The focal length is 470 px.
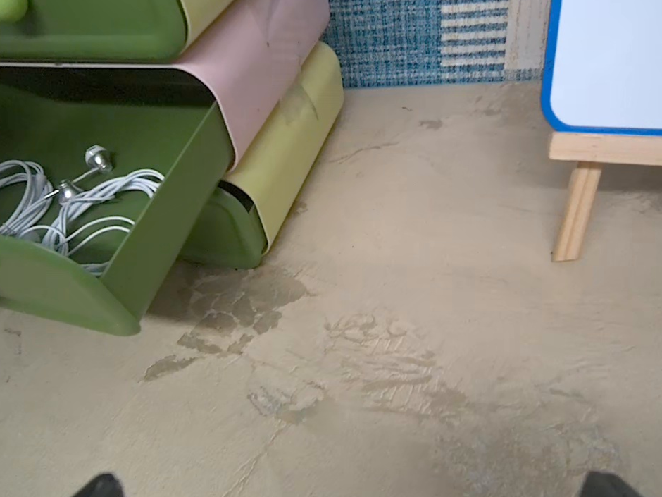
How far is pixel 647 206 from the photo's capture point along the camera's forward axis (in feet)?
1.110

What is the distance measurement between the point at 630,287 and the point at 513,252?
7.5cm

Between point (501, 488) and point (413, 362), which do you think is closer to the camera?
point (501, 488)

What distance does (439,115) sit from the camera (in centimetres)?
46.3

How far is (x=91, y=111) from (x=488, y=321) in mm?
324

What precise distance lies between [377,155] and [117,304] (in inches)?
10.56

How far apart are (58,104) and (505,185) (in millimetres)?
360

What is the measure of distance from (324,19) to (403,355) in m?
0.275

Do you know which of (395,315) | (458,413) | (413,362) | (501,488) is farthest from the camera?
(395,315)

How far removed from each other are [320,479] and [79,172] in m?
0.253

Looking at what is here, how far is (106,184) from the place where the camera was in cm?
32.4

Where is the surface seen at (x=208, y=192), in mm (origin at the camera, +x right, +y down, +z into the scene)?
(-73, -32, 291)

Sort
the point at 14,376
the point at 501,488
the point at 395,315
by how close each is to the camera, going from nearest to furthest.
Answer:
the point at 501,488
the point at 395,315
the point at 14,376

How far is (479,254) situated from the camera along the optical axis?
1.104 ft

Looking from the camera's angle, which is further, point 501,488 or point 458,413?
point 458,413

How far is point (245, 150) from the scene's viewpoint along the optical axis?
12.22 inches

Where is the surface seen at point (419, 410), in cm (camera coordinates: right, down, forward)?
(5.1, 8.5, 27.0)

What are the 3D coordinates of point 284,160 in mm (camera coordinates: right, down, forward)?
(-34, -62, 355)

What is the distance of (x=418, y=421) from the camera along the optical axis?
26.6 cm

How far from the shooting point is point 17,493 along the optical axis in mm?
281

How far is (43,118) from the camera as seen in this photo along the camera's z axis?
375 mm

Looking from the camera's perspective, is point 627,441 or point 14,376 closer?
point 627,441

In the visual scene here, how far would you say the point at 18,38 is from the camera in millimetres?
284
